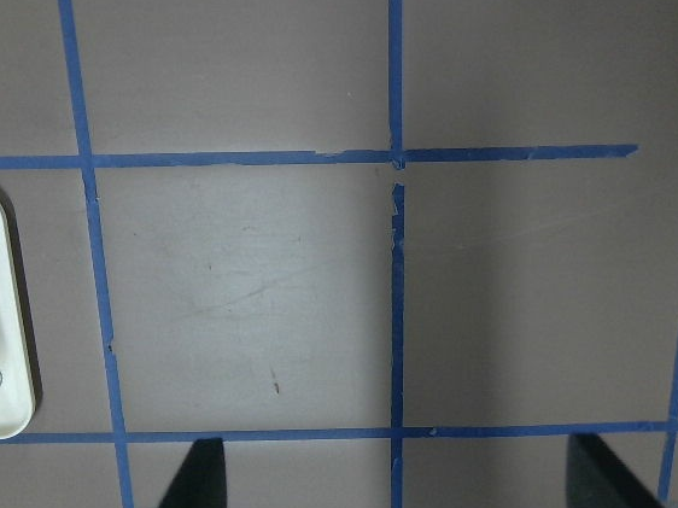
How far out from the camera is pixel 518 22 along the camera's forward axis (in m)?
0.405

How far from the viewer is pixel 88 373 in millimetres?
480

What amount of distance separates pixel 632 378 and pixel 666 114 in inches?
8.66

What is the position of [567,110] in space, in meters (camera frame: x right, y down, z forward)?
(0.174, -0.109, 0.420)

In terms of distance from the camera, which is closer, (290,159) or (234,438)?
(290,159)

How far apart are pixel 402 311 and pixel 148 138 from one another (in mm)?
243

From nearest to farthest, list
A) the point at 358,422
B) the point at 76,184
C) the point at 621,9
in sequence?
the point at 621,9 < the point at 76,184 < the point at 358,422

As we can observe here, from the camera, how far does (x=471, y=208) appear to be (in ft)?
1.443

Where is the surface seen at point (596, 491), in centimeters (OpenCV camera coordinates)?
(5.9, 5.4, 12.7)

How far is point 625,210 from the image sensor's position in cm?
43.9

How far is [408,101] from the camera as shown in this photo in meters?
0.420

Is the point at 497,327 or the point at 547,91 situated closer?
the point at 547,91

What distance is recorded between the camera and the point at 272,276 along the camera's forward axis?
0.456 m

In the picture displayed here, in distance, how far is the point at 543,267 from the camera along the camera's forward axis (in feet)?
1.480

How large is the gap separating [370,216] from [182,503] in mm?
342

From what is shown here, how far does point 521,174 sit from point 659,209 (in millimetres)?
115

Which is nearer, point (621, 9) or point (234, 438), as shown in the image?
point (621, 9)

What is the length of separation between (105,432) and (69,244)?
169 millimetres

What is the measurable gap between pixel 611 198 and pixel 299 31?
272mm

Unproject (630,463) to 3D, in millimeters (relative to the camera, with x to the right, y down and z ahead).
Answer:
(260, 187, 495)

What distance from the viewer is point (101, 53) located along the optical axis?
1.362 ft

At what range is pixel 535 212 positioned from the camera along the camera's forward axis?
1.444ft

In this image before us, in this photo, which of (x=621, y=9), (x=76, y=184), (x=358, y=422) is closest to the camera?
(x=621, y=9)
